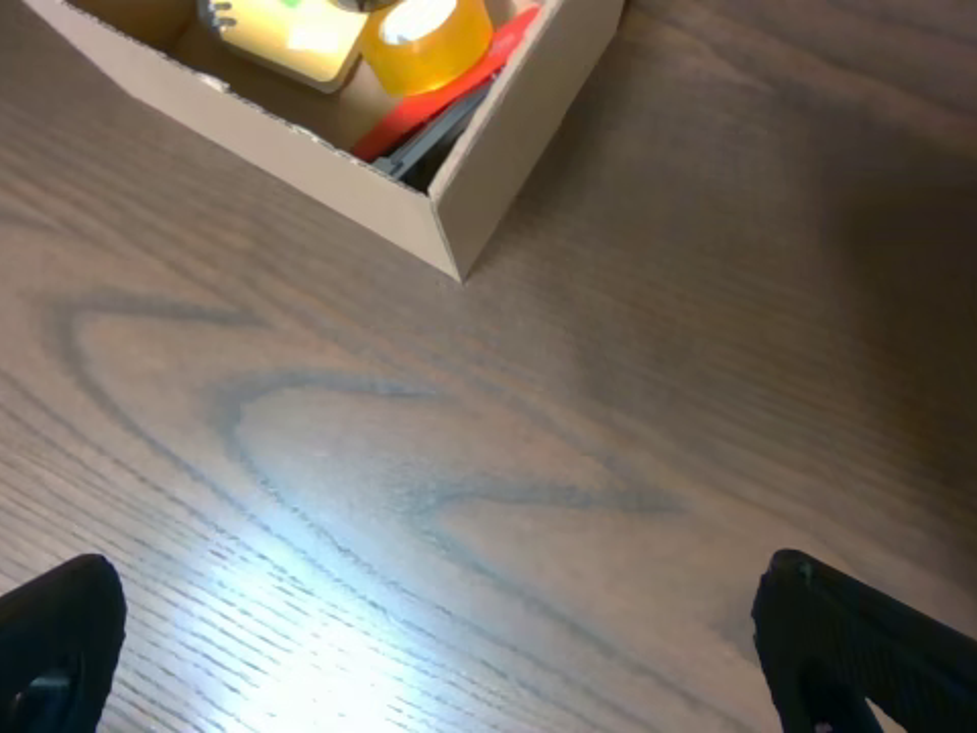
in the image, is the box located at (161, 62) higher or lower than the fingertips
Higher.
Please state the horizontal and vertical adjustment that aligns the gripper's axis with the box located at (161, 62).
Left 3.4 in; up 2.8 in.
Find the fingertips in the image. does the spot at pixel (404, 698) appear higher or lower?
Lower.
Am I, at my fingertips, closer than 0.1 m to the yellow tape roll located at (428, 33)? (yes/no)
No.
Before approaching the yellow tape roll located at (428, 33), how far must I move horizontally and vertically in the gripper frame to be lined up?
Left 0.1 in; up 3.2 in.
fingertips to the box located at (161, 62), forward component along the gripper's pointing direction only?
6.2 in.
